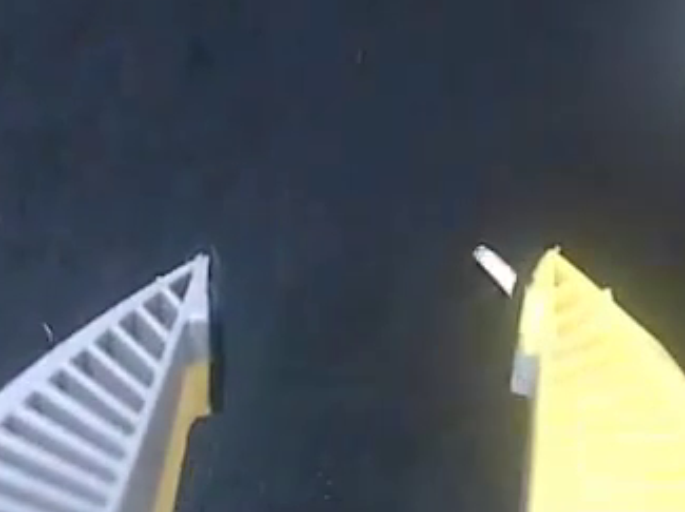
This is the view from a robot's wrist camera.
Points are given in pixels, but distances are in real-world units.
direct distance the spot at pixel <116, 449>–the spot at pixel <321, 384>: 14.1 cm
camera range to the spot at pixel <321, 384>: 23.7 cm
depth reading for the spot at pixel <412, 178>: 23.8 cm
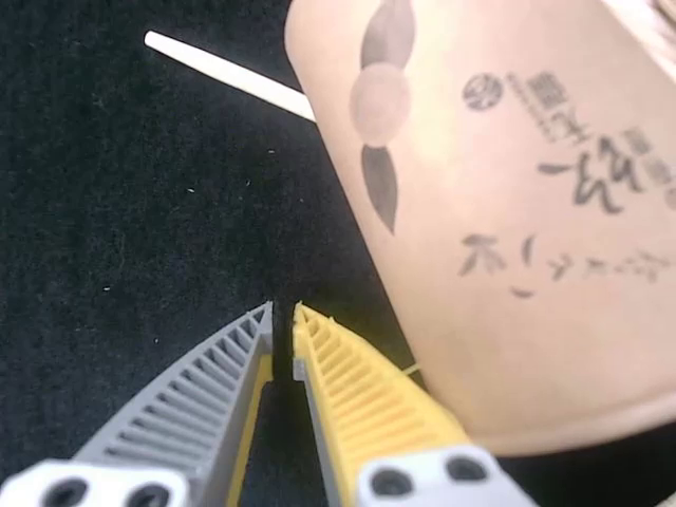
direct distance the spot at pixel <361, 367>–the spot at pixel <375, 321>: 3.0 cm
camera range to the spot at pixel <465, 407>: 10.3 cm
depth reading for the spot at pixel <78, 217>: 13.6 cm
